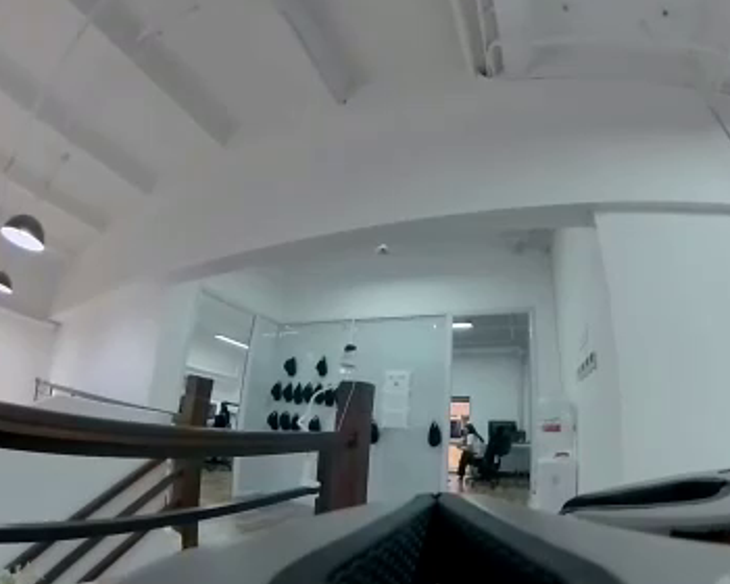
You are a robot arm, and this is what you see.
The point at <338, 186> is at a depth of 83 in.
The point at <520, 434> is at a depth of 175 in.
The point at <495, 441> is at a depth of 178 in.
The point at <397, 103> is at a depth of 88 in.
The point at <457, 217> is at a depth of 66 in.
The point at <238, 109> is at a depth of 110 in.
